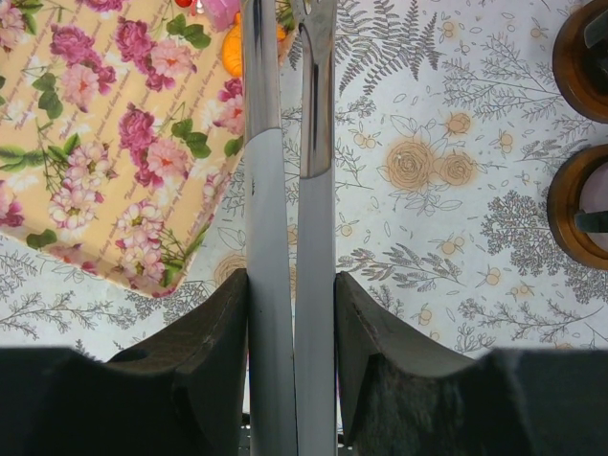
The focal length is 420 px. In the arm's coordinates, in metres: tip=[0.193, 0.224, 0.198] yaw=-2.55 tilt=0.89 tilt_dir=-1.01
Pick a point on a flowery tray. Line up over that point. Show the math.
Flowery tray: at (86, 154)
Where the gripper would land: (293, 281)
Offset right in the picture ≈ -0.160 m
Offset up in the picture ≈ 0.083 m
Picture right, in the arm's axes = (cos(yaw), sin(yaw)) = (cos(-2.55), sin(-2.55)) = (-0.830, -0.558)
Picture up, in the arm's axes = (-sin(yaw), cos(yaw)) = (0.558, -0.830)
Move = offset right × picture right + offset up × picture up = -0.160 × (-0.830, -0.558) + 0.083 × (0.558, -0.830) = (0.179, 0.020) m
New position = tip + move = (0.193, 0.224) + (0.179, 0.020) = (0.372, 0.244) m
Length of the move = √(0.179² + 0.020²) = 0.180 m
Lined up already (within 0.02 m)? 0.180 ≥ 0.02, so no
